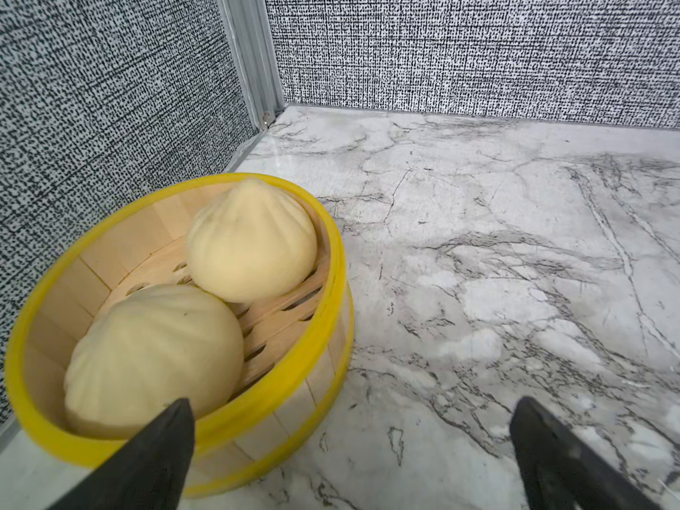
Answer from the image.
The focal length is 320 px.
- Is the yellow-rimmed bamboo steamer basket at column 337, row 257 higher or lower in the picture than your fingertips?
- higher
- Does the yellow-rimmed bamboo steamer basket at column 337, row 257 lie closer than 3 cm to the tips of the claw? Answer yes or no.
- no
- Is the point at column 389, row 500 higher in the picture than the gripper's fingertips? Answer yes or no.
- no
